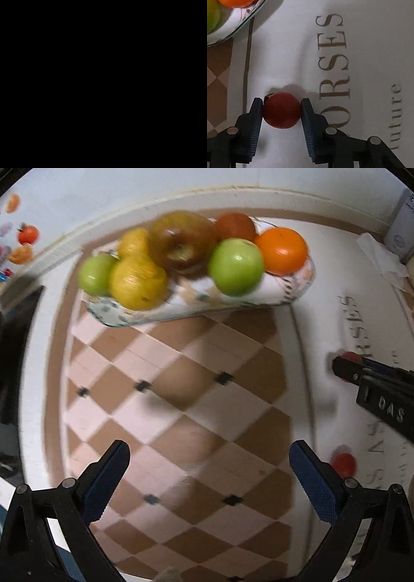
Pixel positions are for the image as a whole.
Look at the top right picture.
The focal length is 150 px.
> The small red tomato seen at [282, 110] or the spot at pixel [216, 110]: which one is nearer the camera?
small red tomato seen at [282, 110]
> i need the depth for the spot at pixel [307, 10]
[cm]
14.7
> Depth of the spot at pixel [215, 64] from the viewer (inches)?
5.8
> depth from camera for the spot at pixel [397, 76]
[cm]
13.0
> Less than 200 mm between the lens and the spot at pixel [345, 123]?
Yes.
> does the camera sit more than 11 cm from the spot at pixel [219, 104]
Yes.
